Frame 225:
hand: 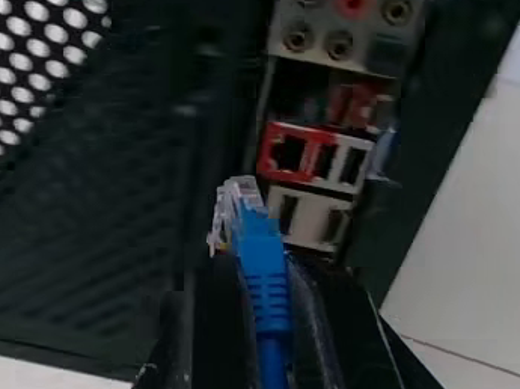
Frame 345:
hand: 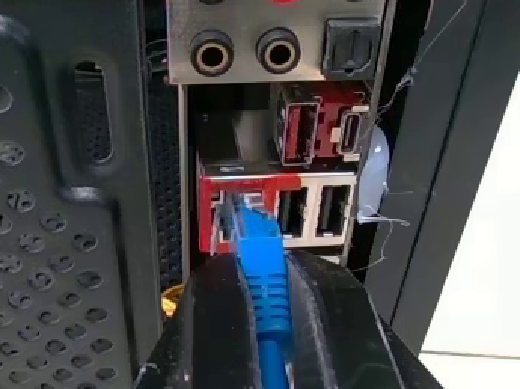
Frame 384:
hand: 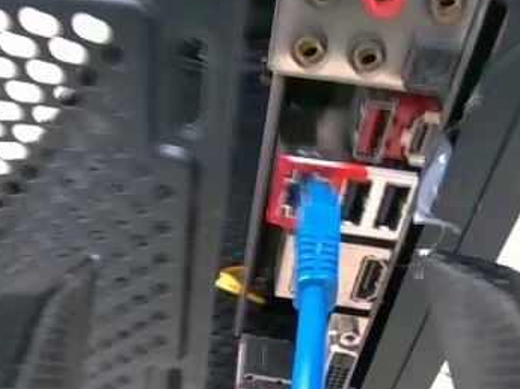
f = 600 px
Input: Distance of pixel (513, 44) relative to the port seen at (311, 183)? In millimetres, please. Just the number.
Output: 50
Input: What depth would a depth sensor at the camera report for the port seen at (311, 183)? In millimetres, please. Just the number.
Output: 143
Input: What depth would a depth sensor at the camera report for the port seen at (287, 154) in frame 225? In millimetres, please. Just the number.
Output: 187
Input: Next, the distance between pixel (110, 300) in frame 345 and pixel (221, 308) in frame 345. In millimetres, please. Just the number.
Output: 69
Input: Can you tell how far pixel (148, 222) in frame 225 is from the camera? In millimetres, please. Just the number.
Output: 201
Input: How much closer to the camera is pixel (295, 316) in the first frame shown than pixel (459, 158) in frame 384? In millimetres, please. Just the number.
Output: 60
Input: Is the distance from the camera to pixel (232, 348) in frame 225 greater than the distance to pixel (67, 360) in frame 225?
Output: No
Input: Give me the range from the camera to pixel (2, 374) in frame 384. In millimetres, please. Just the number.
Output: 64
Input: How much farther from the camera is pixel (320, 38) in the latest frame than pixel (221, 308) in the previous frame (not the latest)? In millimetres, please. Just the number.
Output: 48
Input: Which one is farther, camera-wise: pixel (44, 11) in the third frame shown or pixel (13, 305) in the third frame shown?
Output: pixel (44, 11) in the third frame shown
